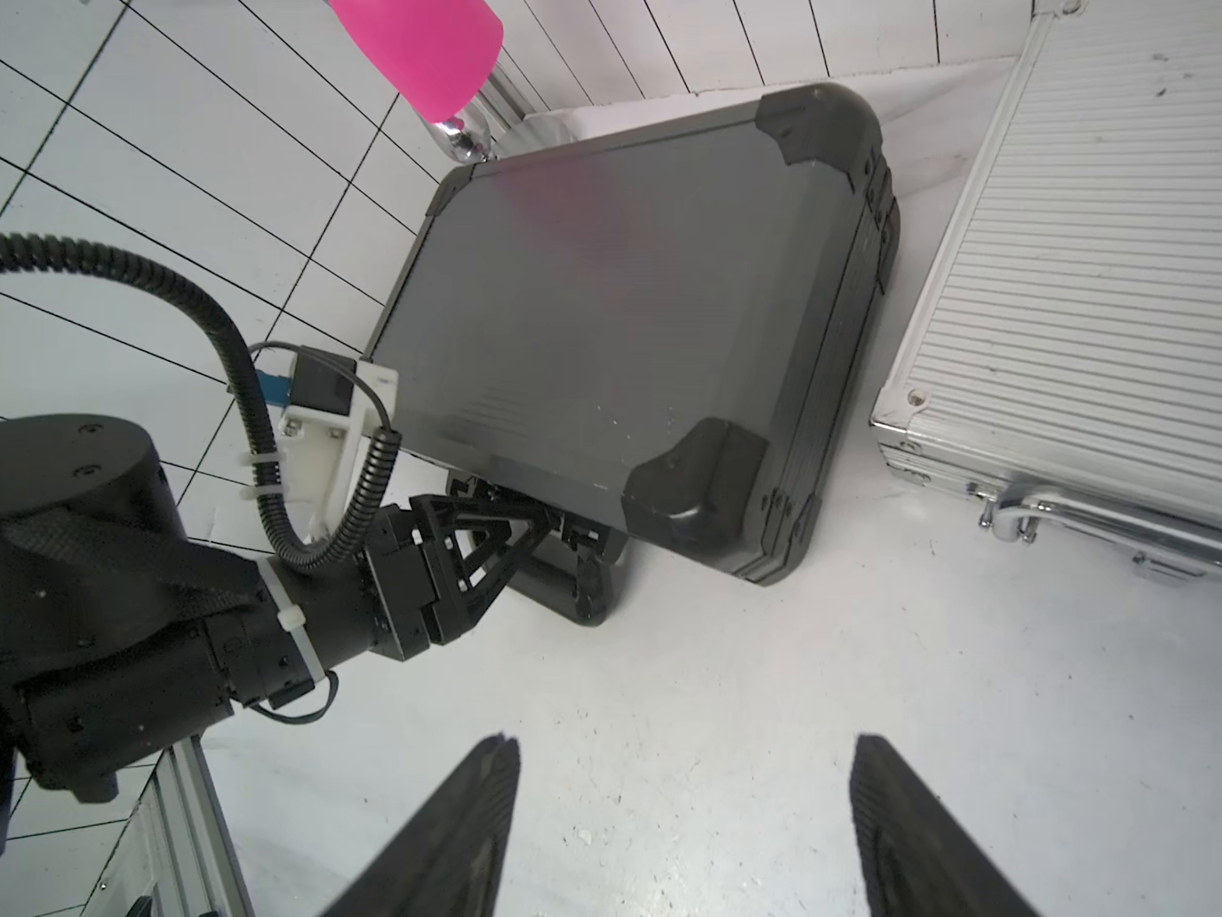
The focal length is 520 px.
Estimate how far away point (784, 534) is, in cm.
23.8
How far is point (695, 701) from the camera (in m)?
0.277
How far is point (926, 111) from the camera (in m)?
0.333
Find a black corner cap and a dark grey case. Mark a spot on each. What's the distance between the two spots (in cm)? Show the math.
Black corner cap: pixel (689, 492), depth ≈ 20.6 cm
Dark grey case: pixel (621, 329), depth ≈ 25.9 cm
Gap across the image ≈ 8.0 cm
Depth gap = 25.9 - 20.6 = 5.3 cm
Distance = √(gap across the image² + depth gap²) = √(8.0² + 5.3²) = 9.6 cm
